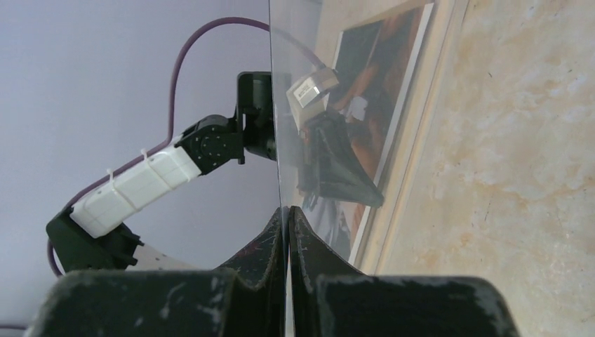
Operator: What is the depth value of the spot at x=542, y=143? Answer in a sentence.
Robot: The z-distance from the camera to the spot at x=542, y=143 is 22.3 cm.
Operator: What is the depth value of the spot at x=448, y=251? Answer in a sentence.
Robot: The z-distance from the camera to the spot at x=448, y=251 is 29.1 cm.
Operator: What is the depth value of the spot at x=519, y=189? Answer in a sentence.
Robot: The z-distance from the camera to the spot at x=519, y=189 is 23.4 cm.
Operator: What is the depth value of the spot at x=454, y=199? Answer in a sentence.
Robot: The z-distance from the camera to the spot at x=454, y=199 is 29.3 cm.
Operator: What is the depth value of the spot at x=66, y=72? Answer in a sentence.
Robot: The z-distance from the camera to the spot at x=66, y=72 is 71.9 cm.
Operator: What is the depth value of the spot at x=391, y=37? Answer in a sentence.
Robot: The z-distance from the camera to the spot at x=391, y=37 is 44.2 cm.
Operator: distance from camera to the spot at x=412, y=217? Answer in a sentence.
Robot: The spot at x=412, y=217 sits 34.6 cm from the camera.
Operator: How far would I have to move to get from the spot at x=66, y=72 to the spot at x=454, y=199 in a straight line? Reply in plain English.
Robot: Straight-line distance, the spot at x=66, y=72 to the spot at x=454, y=199: 86.6 cm.
